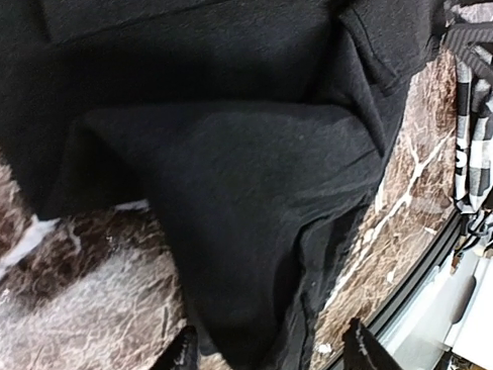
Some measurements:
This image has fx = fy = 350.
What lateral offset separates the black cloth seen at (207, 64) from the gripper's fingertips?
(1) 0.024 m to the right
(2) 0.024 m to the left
2

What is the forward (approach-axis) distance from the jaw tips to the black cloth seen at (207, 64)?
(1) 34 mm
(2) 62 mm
2

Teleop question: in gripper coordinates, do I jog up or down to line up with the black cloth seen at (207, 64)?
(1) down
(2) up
2

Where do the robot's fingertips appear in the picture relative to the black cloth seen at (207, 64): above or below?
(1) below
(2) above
1

